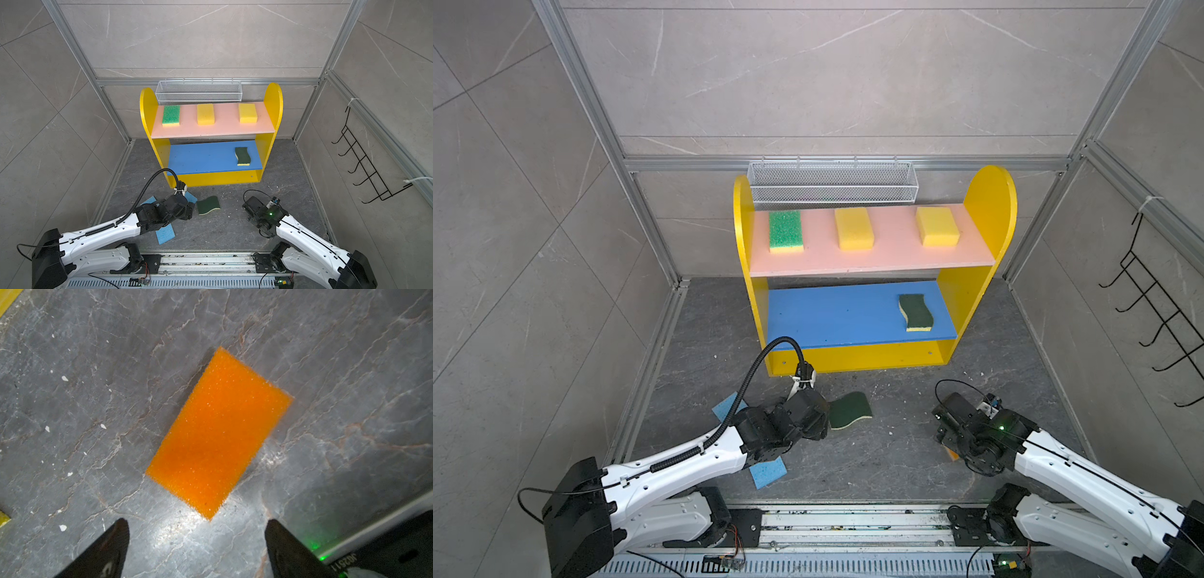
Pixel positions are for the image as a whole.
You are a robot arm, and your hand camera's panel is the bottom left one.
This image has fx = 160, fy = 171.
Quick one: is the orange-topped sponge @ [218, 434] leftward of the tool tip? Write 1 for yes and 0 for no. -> 0
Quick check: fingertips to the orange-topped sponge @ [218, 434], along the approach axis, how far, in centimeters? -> Roughly 5.4 cm ahead of the tips.
